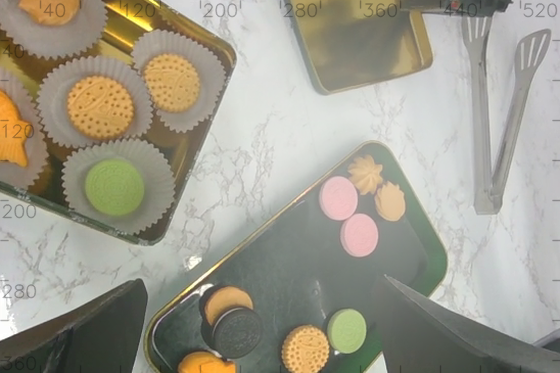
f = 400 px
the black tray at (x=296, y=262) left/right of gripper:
right
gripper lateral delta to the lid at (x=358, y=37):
10.8cm to the right
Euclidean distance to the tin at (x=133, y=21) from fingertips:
27.2cm
